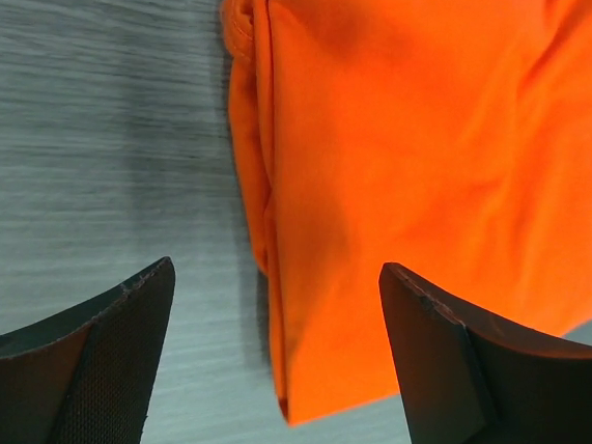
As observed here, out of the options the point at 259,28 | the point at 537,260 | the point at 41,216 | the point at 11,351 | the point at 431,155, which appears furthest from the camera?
the point at 537,260

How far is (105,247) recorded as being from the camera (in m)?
0.162

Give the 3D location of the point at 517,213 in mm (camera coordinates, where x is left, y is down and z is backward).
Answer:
(-109, -4, -201)

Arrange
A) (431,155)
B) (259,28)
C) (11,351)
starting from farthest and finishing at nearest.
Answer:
1. (431,155)
2. (259,28)
3. (11,351)

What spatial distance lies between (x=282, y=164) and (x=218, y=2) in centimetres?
6.5

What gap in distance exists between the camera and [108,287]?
0.549 feet

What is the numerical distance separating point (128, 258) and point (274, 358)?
0.077 meters

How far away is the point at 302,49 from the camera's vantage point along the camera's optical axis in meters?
0.131

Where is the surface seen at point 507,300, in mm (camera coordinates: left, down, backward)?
(-103, 38, -200)

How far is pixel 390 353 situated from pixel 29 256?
15.7 centimetres

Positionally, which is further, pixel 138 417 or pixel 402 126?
pixel 402 126

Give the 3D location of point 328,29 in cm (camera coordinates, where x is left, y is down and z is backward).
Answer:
(-1.0, -6.1, -12.8)

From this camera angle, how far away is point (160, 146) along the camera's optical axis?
157 millimetres

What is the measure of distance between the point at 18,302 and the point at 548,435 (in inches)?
6.88

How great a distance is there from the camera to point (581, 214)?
21.1cm

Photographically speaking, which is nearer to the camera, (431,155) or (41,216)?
(41,216)

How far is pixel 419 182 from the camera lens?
17.6cm

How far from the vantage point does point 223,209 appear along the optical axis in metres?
0.174

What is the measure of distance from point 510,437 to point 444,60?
0.408ft

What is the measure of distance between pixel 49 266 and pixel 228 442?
0.436 ft

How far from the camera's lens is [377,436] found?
10.27 inches

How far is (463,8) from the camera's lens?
0.140 m

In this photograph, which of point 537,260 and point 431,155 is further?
point 537,260
